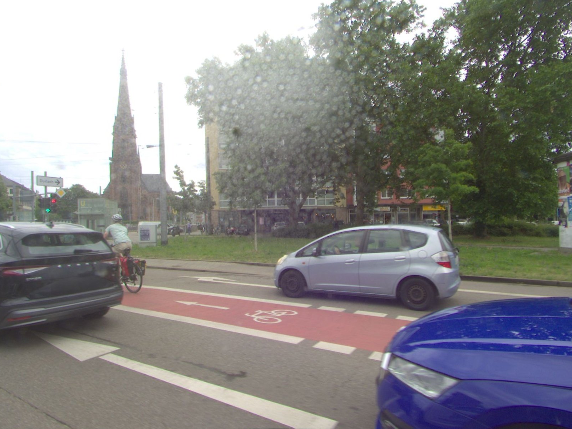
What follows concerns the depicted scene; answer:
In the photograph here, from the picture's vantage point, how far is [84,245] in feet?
18.4

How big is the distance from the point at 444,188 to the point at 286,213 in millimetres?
37810

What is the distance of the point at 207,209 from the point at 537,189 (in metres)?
28.0

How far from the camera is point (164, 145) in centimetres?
2256

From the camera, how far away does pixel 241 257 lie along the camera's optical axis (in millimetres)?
15847

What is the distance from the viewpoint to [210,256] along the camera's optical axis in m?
16.2

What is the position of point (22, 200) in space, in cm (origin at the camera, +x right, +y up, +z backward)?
(-3538, 184, -4623)

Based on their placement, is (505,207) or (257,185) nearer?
(257,185)

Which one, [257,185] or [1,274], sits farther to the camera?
[257,185]

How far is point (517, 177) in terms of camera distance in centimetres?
2322

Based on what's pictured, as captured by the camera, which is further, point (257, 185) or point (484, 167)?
point (484, 167)

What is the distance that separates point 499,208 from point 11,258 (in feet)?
89.3

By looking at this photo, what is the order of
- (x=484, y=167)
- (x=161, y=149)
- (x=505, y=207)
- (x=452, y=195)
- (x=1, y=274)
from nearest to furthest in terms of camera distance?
(x=1, y=274) → (x=452, y=195) → (x=161, y=149) → (x=505, y=207) → (x=484, y=167)

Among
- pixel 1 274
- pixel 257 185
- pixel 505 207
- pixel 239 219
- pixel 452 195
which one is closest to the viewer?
pixel 1 274

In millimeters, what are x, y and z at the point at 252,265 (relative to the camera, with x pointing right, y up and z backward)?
(-1276, -1869, -13237)

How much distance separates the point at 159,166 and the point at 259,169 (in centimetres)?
782

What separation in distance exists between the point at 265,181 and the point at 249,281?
338 inches

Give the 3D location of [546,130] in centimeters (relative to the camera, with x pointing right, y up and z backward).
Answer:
(1401, 436, -1935)

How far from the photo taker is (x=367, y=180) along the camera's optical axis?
31.1m

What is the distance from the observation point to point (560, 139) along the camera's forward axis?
1882 centimetres

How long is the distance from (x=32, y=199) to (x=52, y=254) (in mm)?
52008

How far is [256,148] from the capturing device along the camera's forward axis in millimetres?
18581

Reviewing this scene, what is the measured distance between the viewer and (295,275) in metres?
7.33
